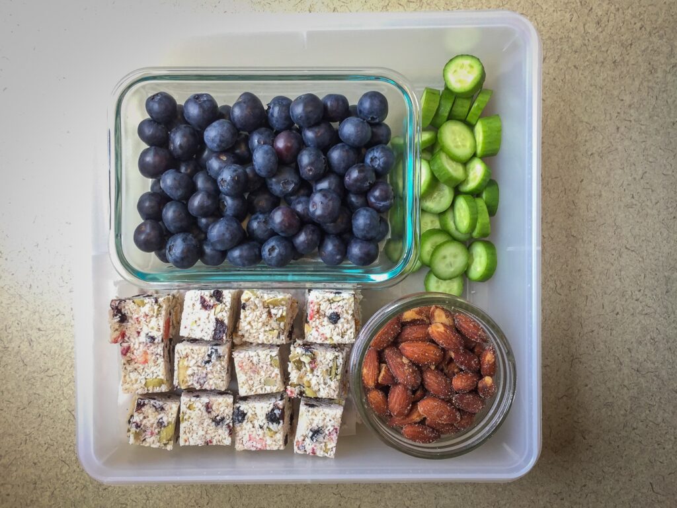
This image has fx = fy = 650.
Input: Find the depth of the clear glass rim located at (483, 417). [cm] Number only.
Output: 36.6
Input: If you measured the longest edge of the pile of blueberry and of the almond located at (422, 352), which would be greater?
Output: pile of blueberry
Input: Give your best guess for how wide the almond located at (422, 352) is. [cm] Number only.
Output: 1.2
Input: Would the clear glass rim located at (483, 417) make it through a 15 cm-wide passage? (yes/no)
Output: yes
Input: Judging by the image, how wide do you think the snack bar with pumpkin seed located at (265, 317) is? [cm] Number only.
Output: 3.5
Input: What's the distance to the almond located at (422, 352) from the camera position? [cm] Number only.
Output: 35.1
